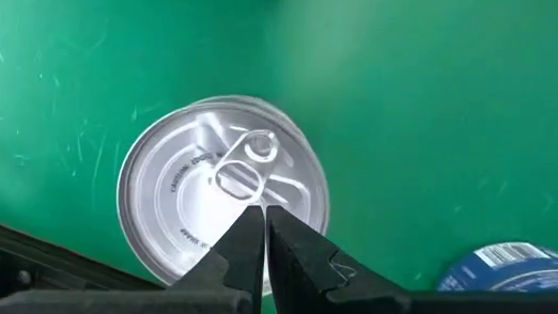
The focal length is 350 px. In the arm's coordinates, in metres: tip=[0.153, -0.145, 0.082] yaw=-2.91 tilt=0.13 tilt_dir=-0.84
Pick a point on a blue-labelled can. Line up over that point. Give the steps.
Blue-labelled can: pixel (521, 267)
Spot straight below the gripper: (261, 156)
Offset right in the image: about 0.130 m
Offset up in the image: about -0.048 m
Image right, in the arm's axes = (cos(yaw), sin(yaw)) = (cos(-2.91), sin(-2.91)) = (-0.973, -0.230)
Image up, in the arm's axes = (-sin(yaw), cos(yaw)) = (0.230, -0.973)
Move = offset right * image right + offset up * image up = 0.130 * (-0.973, -0.230) + (-0.048) * (0.230, -0.973) = (-0.138, 0.017) m
Target = tip + move = (0.153, -0.145) + (-0.138, 0.017) = (0.015, -0.128) m
Length of the move = sqrt((-0.138)^2 + 0.017^2) = 0.139 m
Lined up before moving (within 0.02 m)? 0.139 >= 0.02, so no
